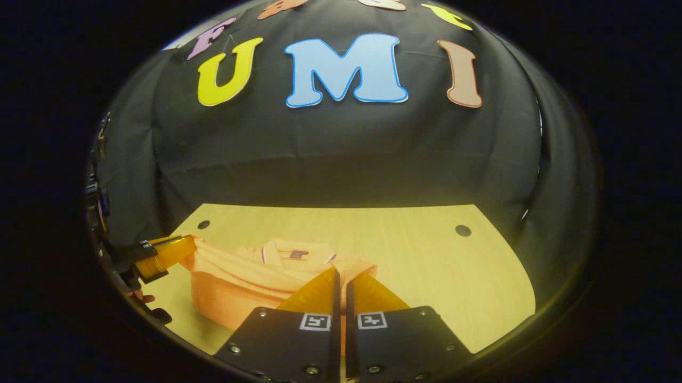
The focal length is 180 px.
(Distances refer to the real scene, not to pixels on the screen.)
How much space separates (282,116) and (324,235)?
1.341 feet

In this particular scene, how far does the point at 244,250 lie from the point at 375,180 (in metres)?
0.43

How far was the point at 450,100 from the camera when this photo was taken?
345 millimetres

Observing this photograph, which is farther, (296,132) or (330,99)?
(296,132)

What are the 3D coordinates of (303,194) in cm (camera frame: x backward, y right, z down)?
(-55.6, -12.7, -0.7)

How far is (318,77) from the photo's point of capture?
366mm

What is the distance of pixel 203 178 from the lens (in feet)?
1.78

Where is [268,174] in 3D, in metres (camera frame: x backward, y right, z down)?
(-0.528, -0.244, -0.084)

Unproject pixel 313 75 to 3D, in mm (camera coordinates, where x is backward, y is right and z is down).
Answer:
(-362, -80, -394)

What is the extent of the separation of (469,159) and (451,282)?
0.43 m

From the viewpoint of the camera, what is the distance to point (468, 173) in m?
0.46

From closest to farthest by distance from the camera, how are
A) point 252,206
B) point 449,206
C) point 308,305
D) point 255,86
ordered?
1. point 308,305
2. point 255,86
3. point 449,206
4. point 252,206

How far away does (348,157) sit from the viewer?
1.591 ft

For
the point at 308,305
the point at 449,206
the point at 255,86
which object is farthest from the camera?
the point at 449,206

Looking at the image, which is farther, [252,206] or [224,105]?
[252,206]

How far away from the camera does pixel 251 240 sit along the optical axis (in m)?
0.41

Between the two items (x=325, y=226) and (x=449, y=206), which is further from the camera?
(x=449, y=206)

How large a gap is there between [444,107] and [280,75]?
0.50m

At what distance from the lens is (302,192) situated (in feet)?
1.81

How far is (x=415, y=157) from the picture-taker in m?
0.47

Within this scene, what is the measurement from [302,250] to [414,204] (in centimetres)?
39.5

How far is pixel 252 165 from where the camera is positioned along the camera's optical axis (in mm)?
514

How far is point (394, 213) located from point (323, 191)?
24.1cm
